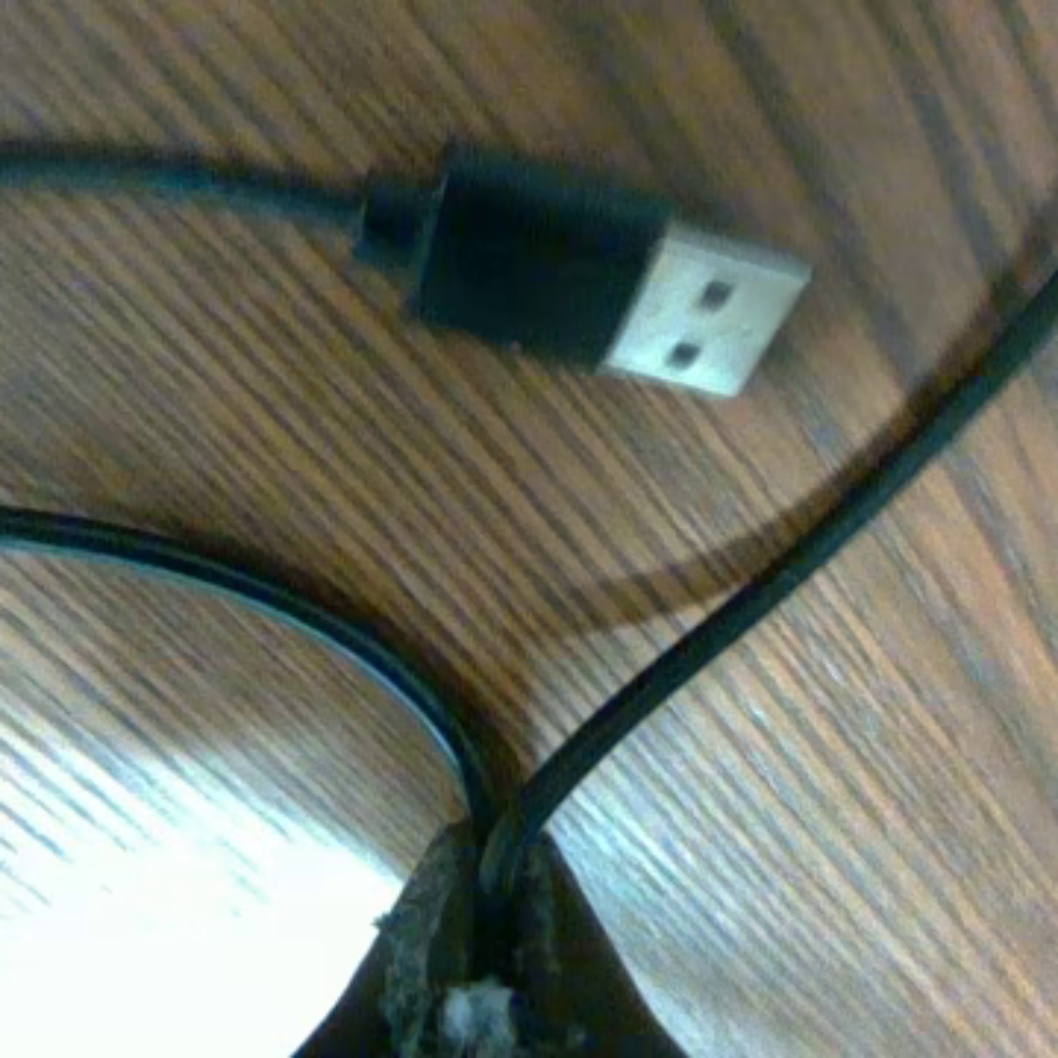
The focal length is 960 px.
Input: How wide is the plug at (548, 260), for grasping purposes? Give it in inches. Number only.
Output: 0.6
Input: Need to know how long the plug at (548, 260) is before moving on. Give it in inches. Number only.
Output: 1.4
